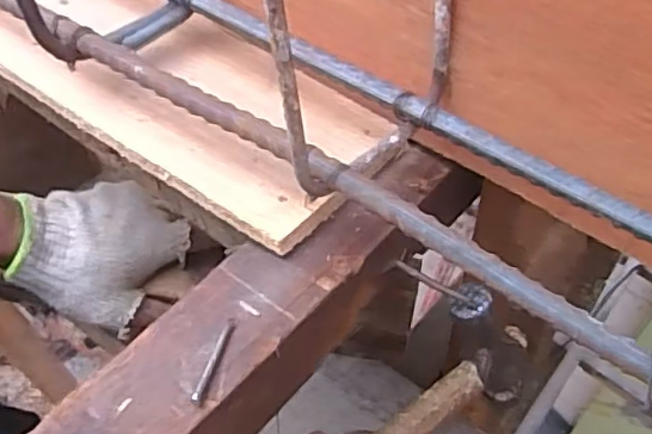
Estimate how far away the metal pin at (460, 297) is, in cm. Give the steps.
Edges: (397, 267), (491, 295)
True span ≈ 5.4 cm
Apparent span = √((491 - 397)² + (295 - 267)²) = 98 px
Focal length ≈ 680 px
Distance = focal length × true span / apparent span = 680 × 5.4 / 98 = 37.5 cm
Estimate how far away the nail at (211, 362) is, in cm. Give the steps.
Edges: (232, 320), (194, 404)
True span ≈ 4.0 cm
Apparent span = √((232 - 194)² + (404 - 320)²) = 92 px
Distance = focal length × true span / apparent span = 680 × 4.0 / 92 = 29.6 cm
